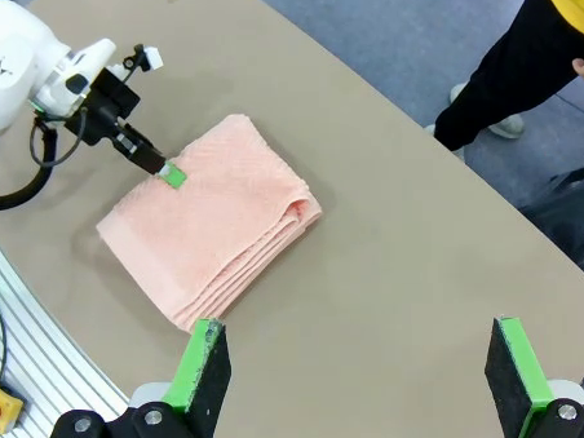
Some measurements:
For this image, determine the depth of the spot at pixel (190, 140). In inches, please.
27.5 in.

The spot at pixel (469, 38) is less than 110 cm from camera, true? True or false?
False.

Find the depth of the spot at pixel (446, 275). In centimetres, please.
65.0 cm.

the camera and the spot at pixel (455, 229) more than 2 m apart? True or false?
False.

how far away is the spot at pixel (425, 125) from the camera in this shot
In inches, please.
65.1 in.

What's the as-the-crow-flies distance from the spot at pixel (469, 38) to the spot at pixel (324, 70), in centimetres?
133.0 cm.

